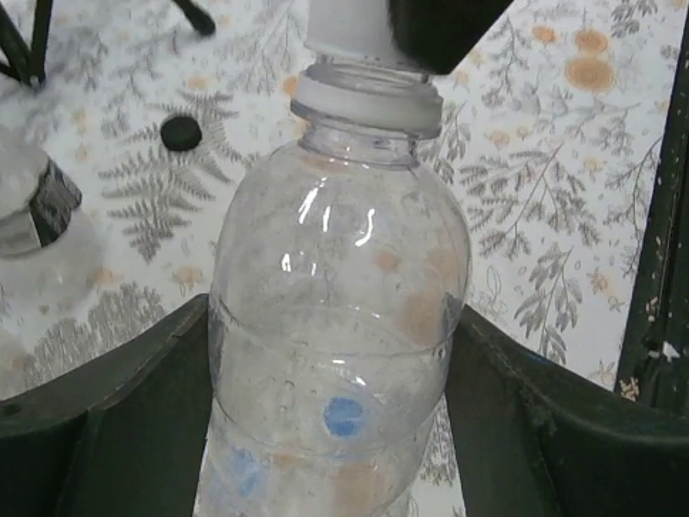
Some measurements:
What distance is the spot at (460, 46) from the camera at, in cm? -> 9.7 cm
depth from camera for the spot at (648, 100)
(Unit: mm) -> 435 mm
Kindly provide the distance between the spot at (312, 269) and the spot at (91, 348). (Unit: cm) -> 28.3 cm
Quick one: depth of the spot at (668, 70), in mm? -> 451 mm
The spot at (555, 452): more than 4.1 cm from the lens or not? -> yep
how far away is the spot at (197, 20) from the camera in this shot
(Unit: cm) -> 46.3 cm
